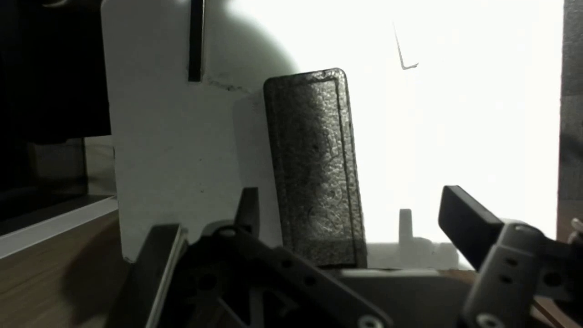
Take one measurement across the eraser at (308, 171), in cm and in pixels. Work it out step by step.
True size ≈ 5.2 cm
Endpoints: (274, 176), (356, 166)
Size in pixels = √((356 − 274)² + (176 − 166)²) = 83 px
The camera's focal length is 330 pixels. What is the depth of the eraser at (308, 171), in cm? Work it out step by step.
Depth = focal length × true size ÷ size in pixels = 330 × 5.2 ÷ 83 = 20.7 cm
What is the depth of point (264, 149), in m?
0.23
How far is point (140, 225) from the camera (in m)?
0.26
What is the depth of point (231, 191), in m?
0.24
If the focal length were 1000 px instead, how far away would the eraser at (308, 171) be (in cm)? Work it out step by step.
Depth = focal length × true size ÷ size in pixels = 1000 × 5.2 ÷ 83 = 62.7 cm
